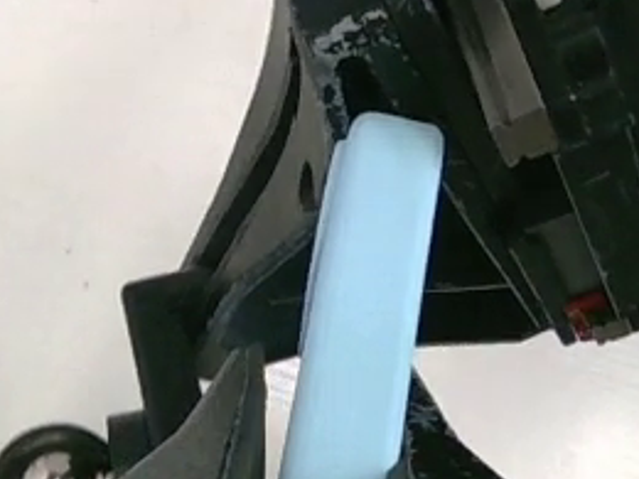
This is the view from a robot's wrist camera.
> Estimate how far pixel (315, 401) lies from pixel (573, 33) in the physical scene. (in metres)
0.060 metres
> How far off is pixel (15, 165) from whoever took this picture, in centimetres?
38.5 centimetres
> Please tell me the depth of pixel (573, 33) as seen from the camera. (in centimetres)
12.6 centimetres
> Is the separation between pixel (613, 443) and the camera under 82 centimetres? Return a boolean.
true
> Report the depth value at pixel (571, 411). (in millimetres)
374 millimetres
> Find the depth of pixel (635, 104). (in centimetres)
14.4 centimetres
